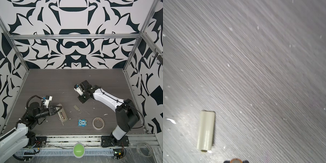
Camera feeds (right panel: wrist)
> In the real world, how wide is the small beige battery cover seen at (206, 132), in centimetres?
about 2.5 centimetres
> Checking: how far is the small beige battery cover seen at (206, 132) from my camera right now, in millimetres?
about 191 millimetres
